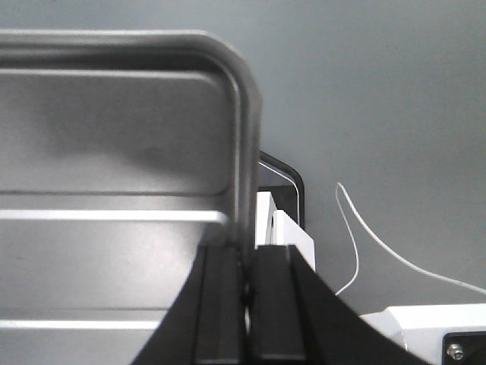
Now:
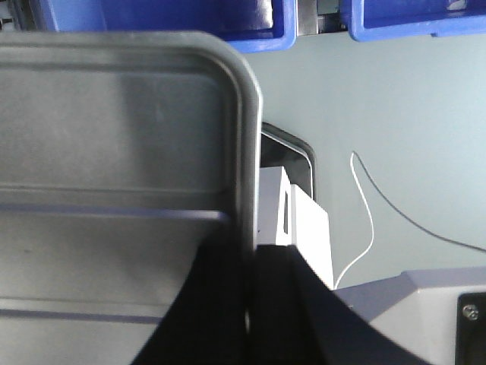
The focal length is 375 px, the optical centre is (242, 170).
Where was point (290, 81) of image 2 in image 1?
[278, 108]
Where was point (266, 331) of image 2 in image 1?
on the gripper
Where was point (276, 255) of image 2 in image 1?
on the gripper
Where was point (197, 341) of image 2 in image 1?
on the gripper
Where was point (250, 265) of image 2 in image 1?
on the gripper
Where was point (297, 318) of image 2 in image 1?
on the gripper
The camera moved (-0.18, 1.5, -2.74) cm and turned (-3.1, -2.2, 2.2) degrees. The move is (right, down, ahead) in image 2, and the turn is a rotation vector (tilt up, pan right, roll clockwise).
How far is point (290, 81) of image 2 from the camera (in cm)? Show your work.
In image 1: (278, 108)
Lens distortion: small
Without the rotation = (278, 108) rotated by (3.1, 2.2, -2.2) degrees = (290, 85)
Shift in y = 85 - 81 = 4 px, too small to triangulate
Estimated depth ~ 102.4 cm
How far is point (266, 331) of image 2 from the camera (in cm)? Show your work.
In image 1: it moves with the camera, so can't triangulate
Estimated depth ~ 8.1 cm
